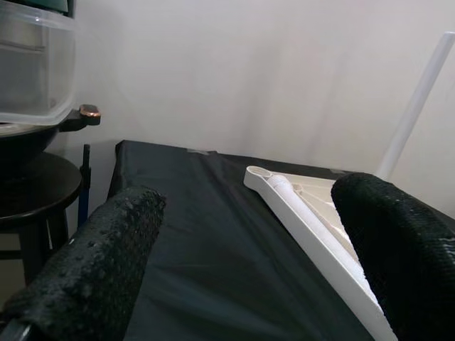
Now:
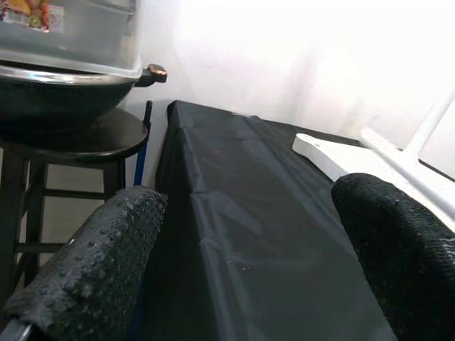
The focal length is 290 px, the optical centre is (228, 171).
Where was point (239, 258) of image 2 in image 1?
out of view
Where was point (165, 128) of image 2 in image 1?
[113, 170]
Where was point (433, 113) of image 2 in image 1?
[394, 138]
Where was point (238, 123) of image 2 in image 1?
[191, 163]
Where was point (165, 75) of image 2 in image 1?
[98, 117]
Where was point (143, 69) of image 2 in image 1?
[72, 112]
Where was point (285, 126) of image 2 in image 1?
[245, 160]
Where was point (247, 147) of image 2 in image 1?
[194, 192]
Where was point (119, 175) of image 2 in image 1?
[42, 236]
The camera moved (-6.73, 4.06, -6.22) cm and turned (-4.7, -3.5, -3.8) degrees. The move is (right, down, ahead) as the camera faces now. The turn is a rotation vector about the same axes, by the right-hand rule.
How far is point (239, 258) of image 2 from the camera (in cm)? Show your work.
In image 1: out of view, so can't triangulate
Depth ≈ 28.9 cm
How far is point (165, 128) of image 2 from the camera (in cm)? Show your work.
In image 1: (113, 170)
Lens distortion: small
With the camera's turn undone = (113, 170) rotated by (4.7, 3.5, 3.8) degrees = (134, 140)
Shift in x = 134 − 165 = -31 px
Pixels from centre = 134 − 228 = -94 px
Depth = (focal length × move right − pixels from centre × move ahead) ÷ shift = (290 × (-6.73) − (-94) × (-6.22)) ÷ (-31) = (-1951.7 − 584.68) ÷ (-31) = -2536.38 ÷ (-31) = 81.8 cm
